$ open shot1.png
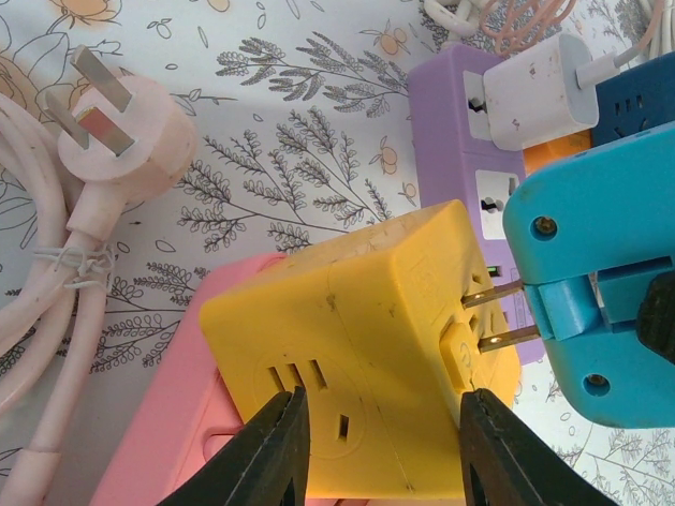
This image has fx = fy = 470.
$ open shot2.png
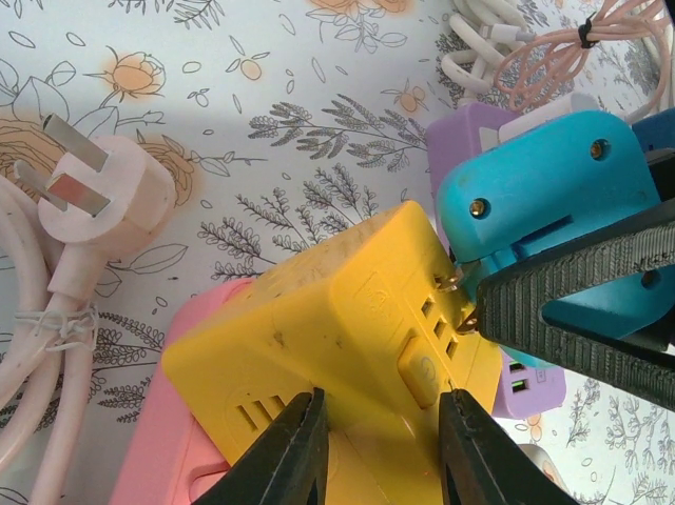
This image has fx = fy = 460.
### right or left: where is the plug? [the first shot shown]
left

